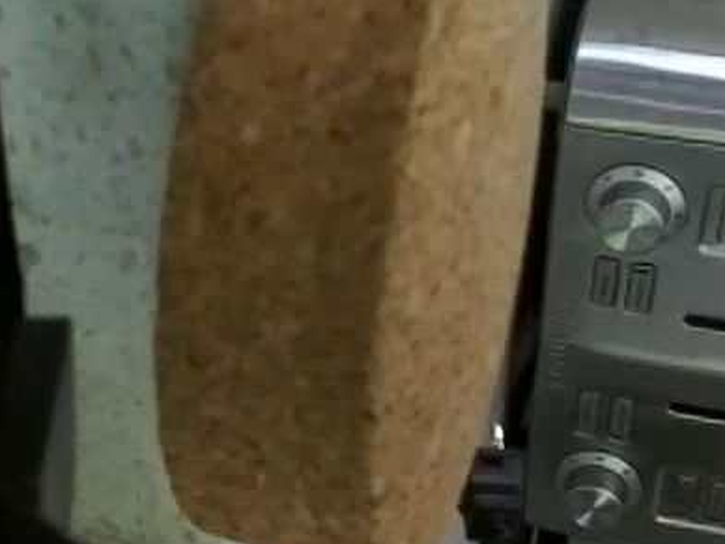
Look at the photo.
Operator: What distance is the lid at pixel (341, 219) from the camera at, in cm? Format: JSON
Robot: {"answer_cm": 15.8}
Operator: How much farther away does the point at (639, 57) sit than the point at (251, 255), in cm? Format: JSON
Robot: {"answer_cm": 37.6}
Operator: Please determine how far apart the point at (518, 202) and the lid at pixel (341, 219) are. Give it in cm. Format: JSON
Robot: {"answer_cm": 5.7}
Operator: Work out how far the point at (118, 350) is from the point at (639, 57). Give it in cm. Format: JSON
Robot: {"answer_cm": 36.9}
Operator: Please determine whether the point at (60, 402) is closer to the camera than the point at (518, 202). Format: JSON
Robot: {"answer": true}
